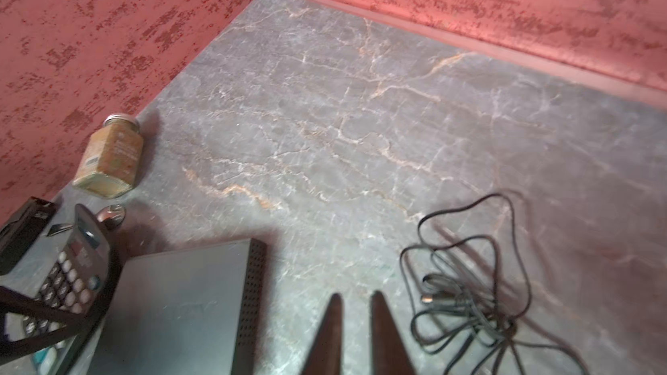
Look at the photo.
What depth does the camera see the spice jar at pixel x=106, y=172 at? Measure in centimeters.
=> It's 35.5 cm away.
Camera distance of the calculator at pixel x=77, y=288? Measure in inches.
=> 11.7 in, roughly.
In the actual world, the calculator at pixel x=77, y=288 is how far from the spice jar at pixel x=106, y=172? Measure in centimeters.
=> Just about 13.0 cm.
